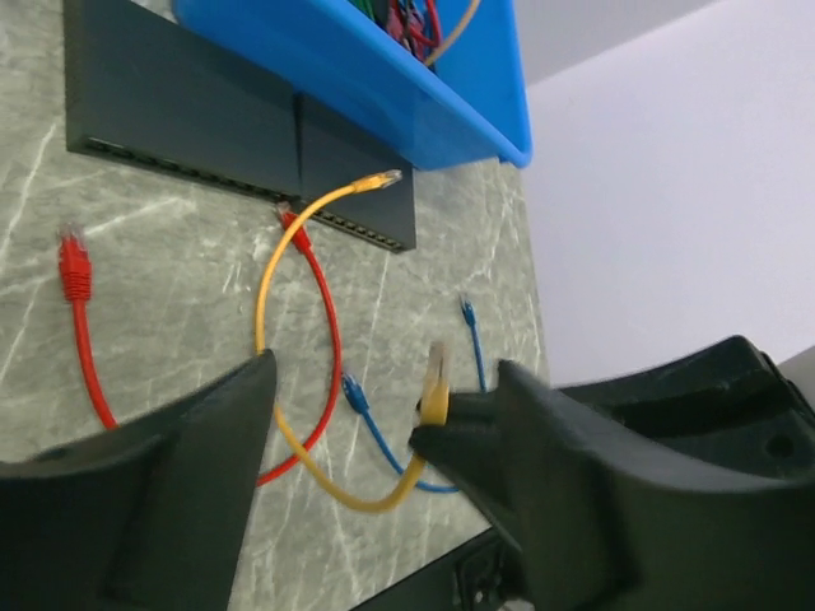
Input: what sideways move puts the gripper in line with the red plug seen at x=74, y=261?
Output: left 176 mm
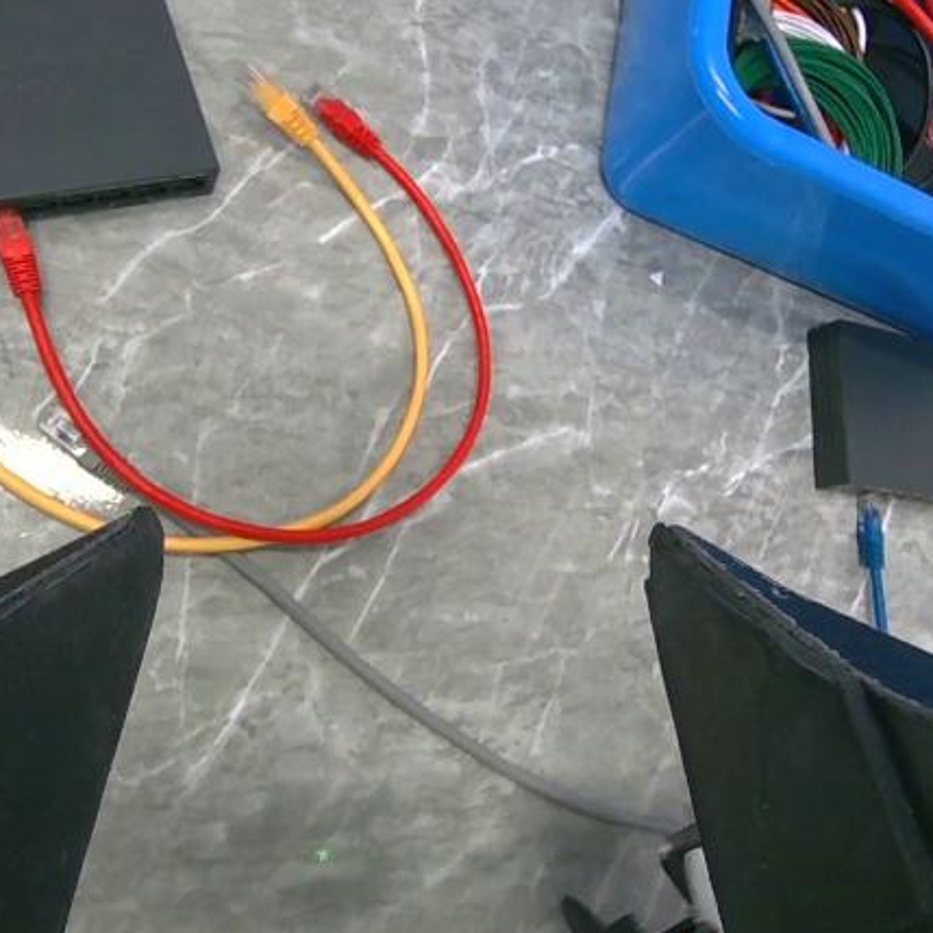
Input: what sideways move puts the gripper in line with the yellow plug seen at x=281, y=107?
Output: left 71 mm
